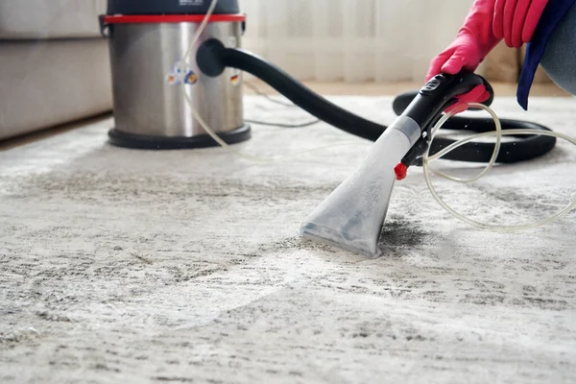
Roughly how far is the upholstery nozzle at pixel (363, 195) from the red trim on vacuum at pixel (170, 18) in the actual scene? Don't use digits.
Eighty-one centimetres

Between the upholstery nozzle and the vacuum hose at pixel (364, 126), what's closest to the camera?
The upholstery nozzle

What's the biggest dimension of the red trim on vacuum? Don't use digits.
Thirty-two centimetres

At what distance from the camera does the red trim on vacuum appear? Don't use digits.
Two hundred seven centimetres

